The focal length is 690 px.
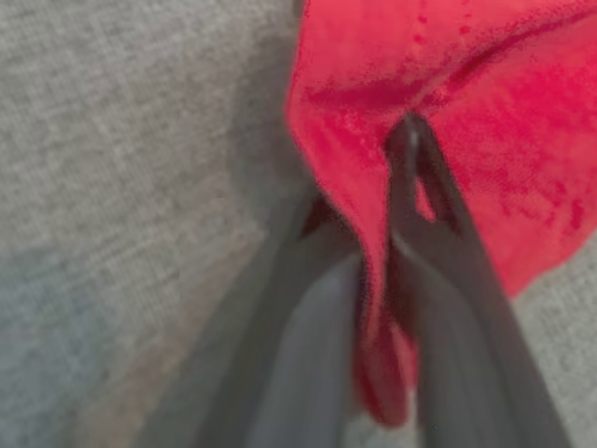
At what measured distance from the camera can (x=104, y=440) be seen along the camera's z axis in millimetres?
73

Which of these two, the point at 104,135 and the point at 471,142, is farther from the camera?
the point at 471,142

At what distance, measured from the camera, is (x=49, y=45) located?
0.07 meters

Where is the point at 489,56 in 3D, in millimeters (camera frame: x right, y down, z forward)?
(27, -23, 91)

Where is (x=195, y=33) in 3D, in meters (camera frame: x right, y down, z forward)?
(-0.011, -0.020, 0.072)

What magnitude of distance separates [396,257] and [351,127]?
0.02m

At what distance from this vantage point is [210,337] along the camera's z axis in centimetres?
7.6

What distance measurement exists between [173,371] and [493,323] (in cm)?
3.3

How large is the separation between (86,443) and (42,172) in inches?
1.04

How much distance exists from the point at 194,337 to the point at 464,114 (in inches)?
1.78

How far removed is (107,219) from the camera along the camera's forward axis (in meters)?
0.07

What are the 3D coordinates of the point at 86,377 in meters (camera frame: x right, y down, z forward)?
(-0.020, 0.014, 0.071)

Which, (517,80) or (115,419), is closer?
(115,419)

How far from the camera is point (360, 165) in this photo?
0.08m

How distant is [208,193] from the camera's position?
7.4 cm

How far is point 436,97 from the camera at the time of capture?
0.290ft

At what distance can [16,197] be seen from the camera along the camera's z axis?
2.63 inches

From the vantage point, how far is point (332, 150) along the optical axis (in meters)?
0.08

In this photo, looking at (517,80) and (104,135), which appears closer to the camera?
(104,135)
